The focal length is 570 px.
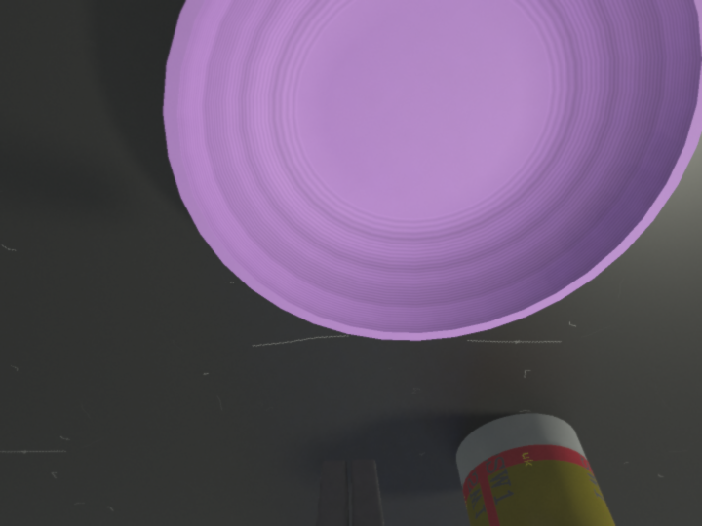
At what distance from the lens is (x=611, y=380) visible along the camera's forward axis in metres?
0.23

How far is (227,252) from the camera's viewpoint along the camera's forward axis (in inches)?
5.78

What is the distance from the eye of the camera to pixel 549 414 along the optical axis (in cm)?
23.7

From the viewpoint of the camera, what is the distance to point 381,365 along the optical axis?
21.4cm

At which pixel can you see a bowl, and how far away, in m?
(428, 149), 0.156 m

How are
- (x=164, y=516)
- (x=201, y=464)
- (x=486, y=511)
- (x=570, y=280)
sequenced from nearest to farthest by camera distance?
(x=570, y=280), (x=486, y=511), (x=201, y=464), (x=164, y=516)

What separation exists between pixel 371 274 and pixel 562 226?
2.20 inches

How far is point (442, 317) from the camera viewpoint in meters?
0.17

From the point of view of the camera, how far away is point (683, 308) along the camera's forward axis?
0.20 meters

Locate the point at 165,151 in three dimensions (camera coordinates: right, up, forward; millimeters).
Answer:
(-51, 31, 157)

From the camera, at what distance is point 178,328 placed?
19.8 centimetres

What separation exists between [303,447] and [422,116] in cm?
15.5

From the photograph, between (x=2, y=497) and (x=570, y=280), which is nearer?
(x=570, y=280)

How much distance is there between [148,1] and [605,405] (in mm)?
220

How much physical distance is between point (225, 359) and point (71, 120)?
0.320 ft

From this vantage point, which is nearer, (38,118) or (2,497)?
(38,118)

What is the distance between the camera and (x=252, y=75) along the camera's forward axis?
13.6 cm

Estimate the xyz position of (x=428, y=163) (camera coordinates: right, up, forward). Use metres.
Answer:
(0.022, 0.028, 0.159)
